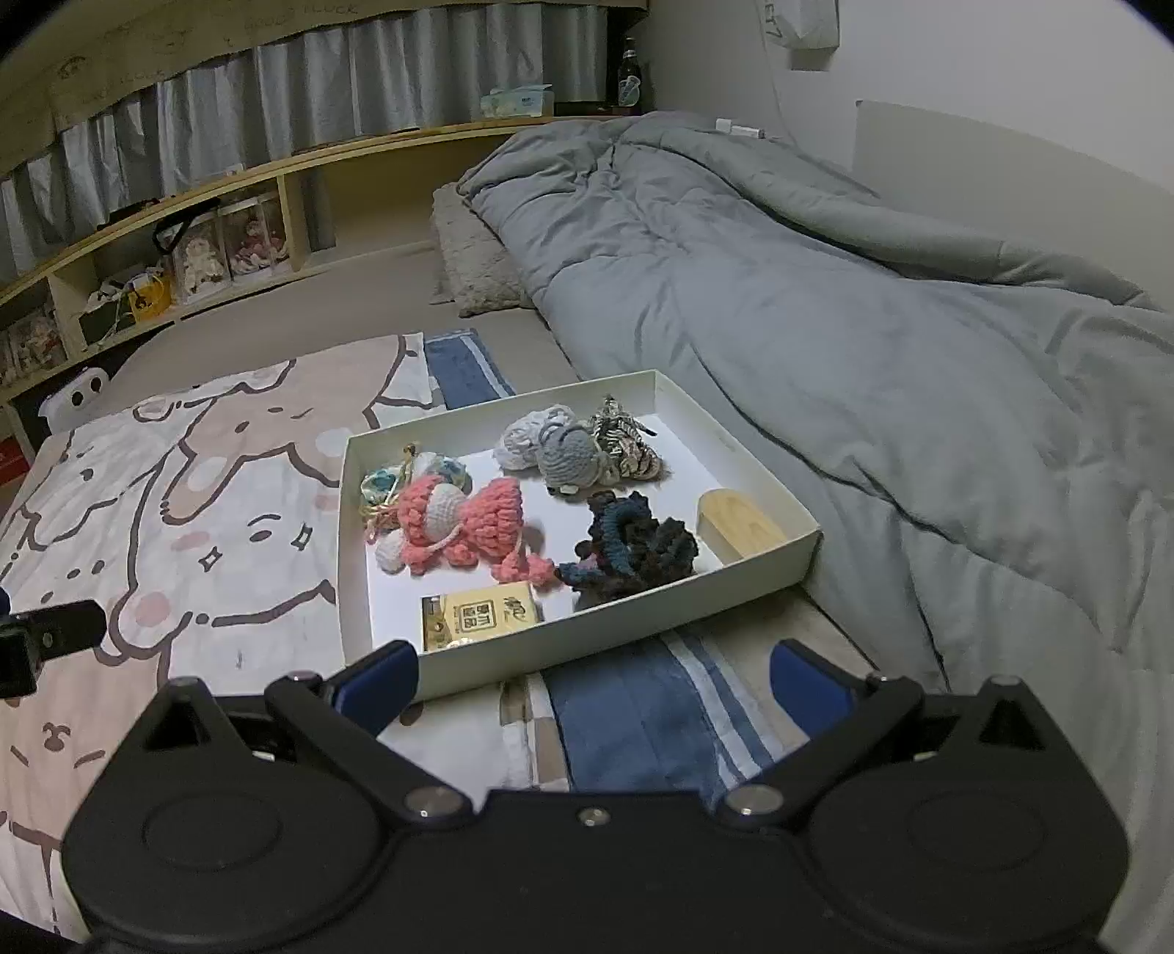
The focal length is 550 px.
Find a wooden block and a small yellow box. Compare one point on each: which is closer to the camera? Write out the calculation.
Wooden block: pixel (738, 524), depth ≈ 39.0 cm
Small yellow box: pixel (485, 617), depth ≈ 32.5 cm
Comparison: 32.5 < 39.0
Answer: small yellow box
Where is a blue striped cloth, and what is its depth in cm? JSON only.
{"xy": [646, 720], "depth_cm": 29.6}
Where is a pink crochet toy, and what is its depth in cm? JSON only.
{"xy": [470, 528], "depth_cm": 38.0}
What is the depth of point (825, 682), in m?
0.100
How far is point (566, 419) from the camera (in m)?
0.492
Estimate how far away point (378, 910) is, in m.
0.038
